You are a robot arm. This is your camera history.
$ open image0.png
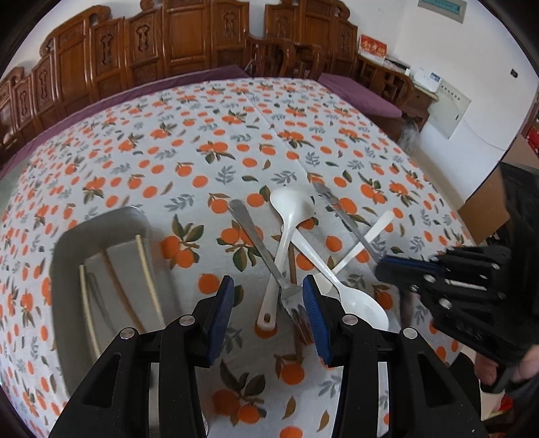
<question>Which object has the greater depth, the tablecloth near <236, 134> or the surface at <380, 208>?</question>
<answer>the tablecloth near <236, 134></answer>
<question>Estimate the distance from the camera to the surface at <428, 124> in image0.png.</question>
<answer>roughly 45.6 inches</answer>
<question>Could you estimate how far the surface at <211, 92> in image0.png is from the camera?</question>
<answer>roughly 16.7 inches</answer>
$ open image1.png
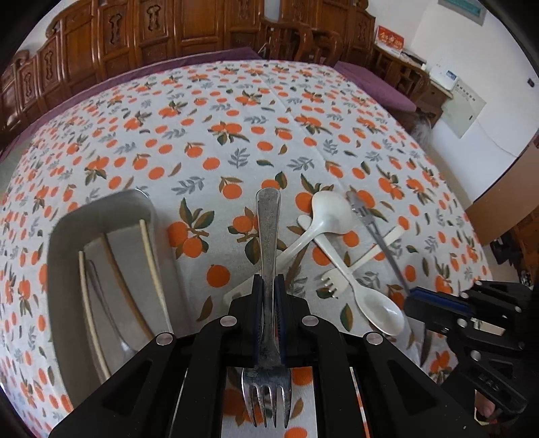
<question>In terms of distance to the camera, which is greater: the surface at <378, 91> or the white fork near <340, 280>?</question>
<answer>the surface at <378, 91></answer>
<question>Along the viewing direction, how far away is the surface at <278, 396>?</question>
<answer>roughly 3.2 inches</answer>
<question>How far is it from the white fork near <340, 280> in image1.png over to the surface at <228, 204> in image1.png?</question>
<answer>roughly 5.4 inches</answer>
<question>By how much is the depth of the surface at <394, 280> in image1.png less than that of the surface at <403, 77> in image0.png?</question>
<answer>22.5 inches</answer>
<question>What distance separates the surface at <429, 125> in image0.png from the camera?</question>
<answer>roughly 45.7 inches</answer>
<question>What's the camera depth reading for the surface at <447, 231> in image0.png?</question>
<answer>roughly 10.7 inches</answer>
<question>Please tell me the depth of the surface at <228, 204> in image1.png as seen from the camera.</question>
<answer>roughly 8.3 inches</answer>
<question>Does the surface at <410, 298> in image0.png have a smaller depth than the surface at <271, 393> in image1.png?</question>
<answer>no</answer>
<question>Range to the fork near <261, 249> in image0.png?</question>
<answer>roughly 8.4 inches</answer>
